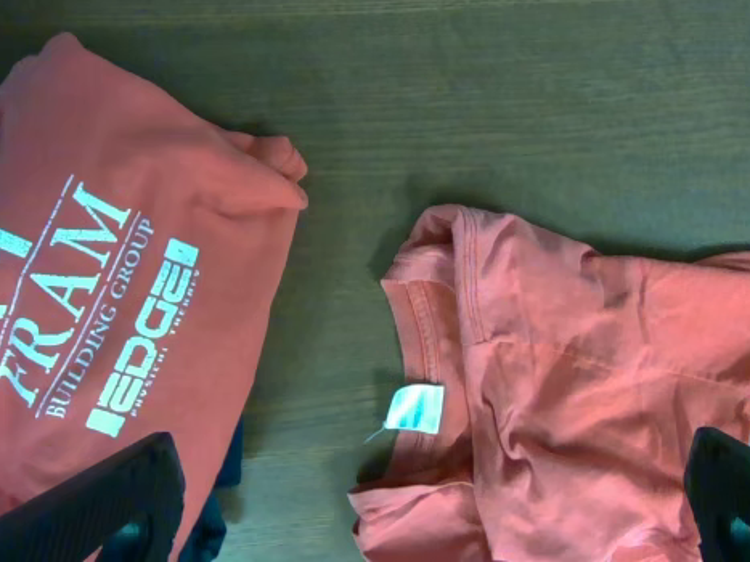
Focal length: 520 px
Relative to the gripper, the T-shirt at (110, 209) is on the left.
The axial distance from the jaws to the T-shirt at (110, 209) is 15.4cm.
